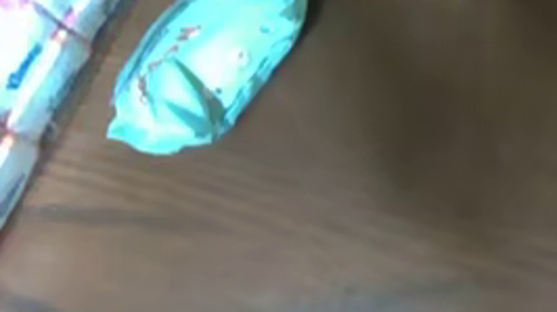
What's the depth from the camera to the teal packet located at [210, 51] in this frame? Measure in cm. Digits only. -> 31.6
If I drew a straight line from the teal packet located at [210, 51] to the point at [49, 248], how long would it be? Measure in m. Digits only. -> 0.126
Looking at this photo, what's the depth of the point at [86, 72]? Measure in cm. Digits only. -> 36.8
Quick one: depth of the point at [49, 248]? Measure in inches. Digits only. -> 14.1
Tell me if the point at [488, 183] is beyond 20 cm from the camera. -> Yep.
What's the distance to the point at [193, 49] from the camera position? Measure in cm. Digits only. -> 31.4
